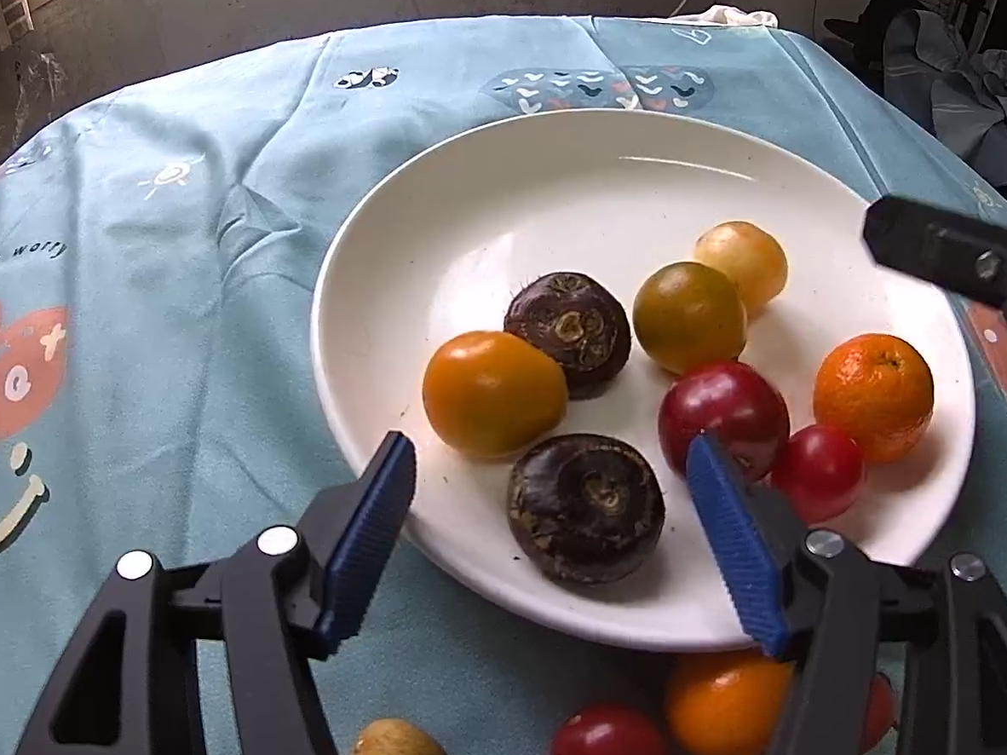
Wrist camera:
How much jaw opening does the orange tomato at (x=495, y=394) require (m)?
Best guess: 0.039 meters.
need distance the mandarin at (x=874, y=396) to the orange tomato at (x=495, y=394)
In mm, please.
Estimated: 118 millimeters.
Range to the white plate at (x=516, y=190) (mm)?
The camera is 247 millimeters from the white plate at (x=516, y=190).
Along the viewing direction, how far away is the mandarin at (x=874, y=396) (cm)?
14.1 centimeters.
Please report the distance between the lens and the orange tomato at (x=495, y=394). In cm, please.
About 14.1 centimeters from the camera.
